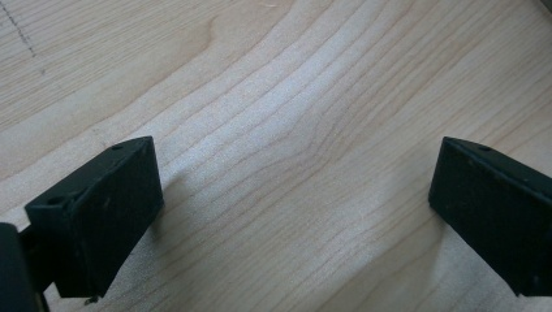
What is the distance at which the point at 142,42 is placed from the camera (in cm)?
12.1

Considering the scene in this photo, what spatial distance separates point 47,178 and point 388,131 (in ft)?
0.405

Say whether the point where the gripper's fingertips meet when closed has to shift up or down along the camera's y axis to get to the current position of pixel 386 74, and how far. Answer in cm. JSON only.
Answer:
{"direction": "up", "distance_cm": 3.6}

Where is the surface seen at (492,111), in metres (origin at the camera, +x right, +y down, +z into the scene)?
(0.085, -0.018, 0.110)

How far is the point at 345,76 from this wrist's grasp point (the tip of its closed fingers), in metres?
0.040

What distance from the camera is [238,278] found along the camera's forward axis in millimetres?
86

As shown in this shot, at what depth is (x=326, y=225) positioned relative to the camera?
0.303 feet

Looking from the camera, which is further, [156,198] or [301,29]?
[301,29]

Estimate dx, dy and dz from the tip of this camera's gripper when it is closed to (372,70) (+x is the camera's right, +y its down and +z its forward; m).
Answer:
(0.030, -0.037, 0.005)

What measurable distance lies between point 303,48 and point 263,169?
0.057 m

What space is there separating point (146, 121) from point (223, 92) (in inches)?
1.22

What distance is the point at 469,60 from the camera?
120mm

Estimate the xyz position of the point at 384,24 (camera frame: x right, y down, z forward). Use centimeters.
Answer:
(4.9, -6.0, 12.7)

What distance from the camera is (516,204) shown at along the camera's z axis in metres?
0.061

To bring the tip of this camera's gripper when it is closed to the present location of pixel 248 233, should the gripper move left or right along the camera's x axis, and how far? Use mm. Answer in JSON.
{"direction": "left", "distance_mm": 19}

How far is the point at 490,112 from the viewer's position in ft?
0.360

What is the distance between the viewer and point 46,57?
11.8cm

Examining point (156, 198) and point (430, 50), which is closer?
point (156, 198)

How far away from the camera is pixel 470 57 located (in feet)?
0.395

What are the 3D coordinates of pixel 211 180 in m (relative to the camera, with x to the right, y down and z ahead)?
(-0.022, 0.008, 0.098)

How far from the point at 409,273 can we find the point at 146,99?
11.2cm

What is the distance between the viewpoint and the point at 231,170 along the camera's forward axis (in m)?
0.099

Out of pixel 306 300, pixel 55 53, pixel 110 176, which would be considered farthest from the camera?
pixel 55 53

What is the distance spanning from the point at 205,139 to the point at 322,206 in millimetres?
48

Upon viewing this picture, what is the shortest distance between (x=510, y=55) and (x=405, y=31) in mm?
46

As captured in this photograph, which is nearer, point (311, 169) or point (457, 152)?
point (457, 152)

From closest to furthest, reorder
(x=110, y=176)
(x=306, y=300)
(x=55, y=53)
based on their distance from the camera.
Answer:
(x=110, y=176)
(x=306, y=300)
(x=55, y=53)
